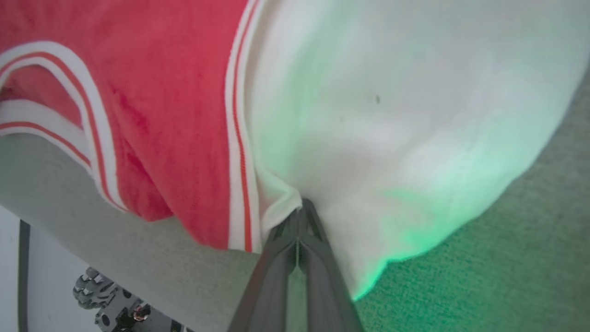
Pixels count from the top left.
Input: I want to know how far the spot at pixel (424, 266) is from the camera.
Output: Roughly 0.085 m.
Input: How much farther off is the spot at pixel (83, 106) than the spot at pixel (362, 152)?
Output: Roughly 0.031 m.
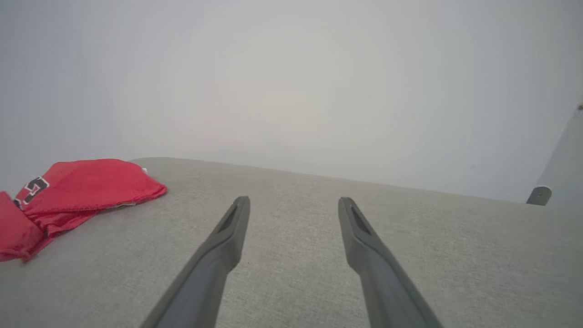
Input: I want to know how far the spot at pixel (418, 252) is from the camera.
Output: Roughly 0.248 m.
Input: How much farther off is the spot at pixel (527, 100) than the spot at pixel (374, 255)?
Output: Roughly 0.326 m.
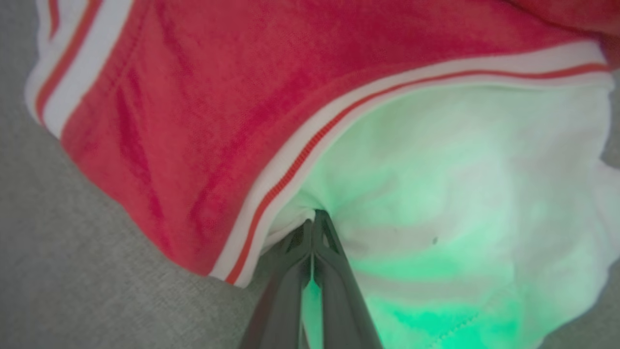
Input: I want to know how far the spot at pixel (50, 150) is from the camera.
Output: Roughly 0.074 m.
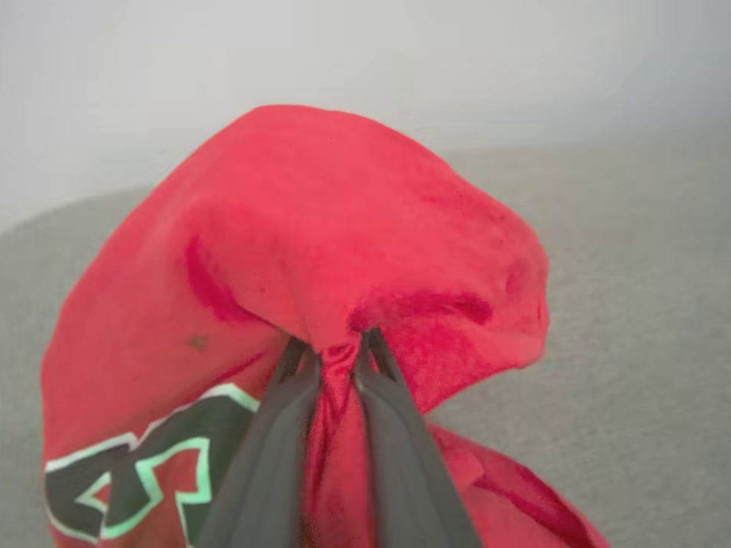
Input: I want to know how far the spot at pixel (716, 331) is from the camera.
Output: Roughly 0.229 m.
